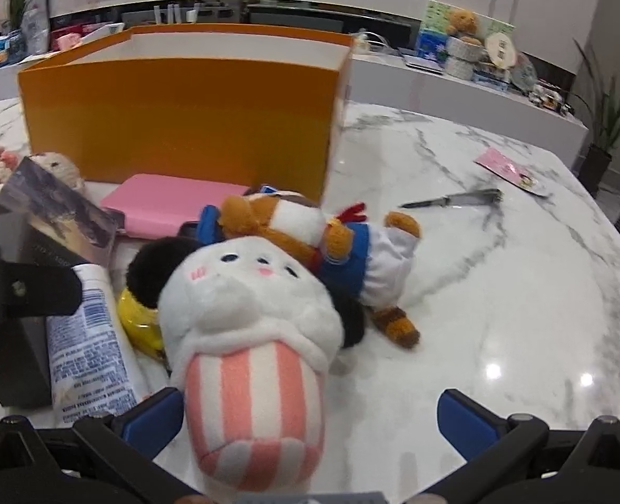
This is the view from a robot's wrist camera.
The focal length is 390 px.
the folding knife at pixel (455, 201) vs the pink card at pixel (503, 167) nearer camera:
the folding knife
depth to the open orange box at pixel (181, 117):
27.9cm
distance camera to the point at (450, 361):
21.6cm
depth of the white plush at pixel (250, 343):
13.6cm
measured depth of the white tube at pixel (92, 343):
17.3cm
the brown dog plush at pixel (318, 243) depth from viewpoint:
20.6cm
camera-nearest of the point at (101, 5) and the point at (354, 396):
the point at (354, 396)
